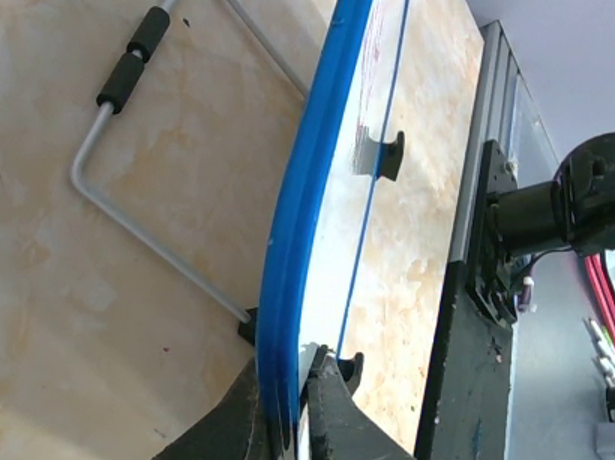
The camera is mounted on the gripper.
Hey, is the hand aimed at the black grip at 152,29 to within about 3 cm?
no
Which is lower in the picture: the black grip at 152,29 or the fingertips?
the fingertips
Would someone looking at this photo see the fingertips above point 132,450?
yes
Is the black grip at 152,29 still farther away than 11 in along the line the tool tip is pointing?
no
